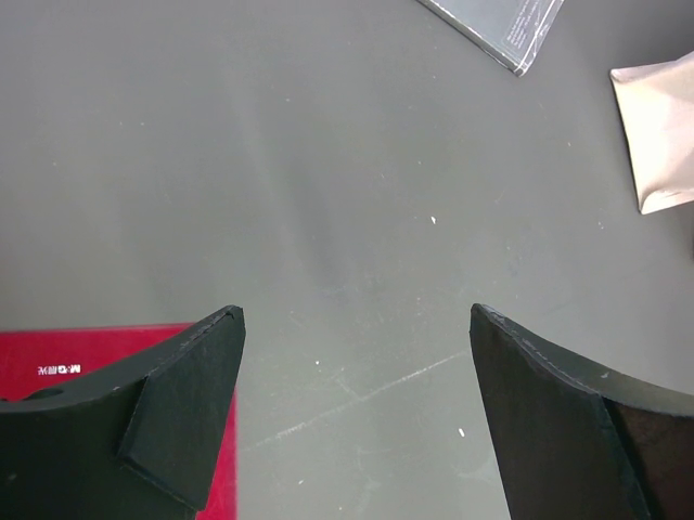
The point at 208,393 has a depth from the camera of 11.6cm.
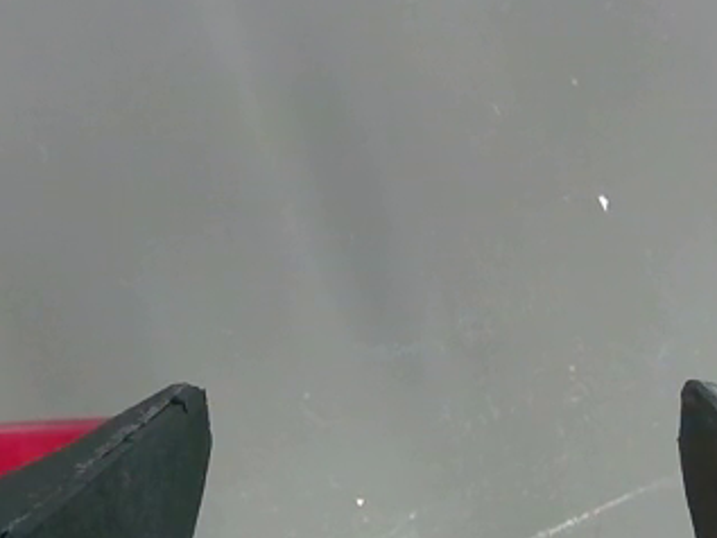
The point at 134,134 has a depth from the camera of 32.9cm.
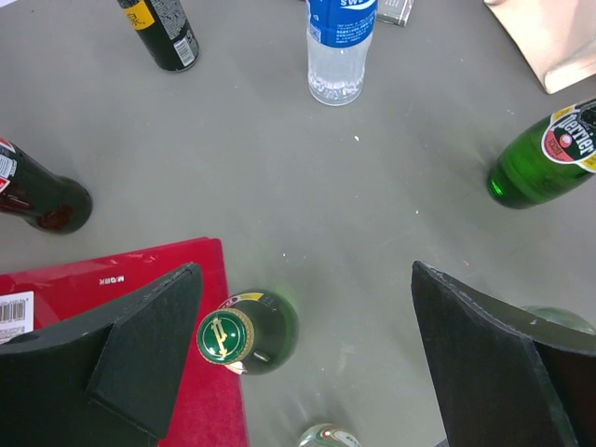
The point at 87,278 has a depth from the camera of 37.2cm.
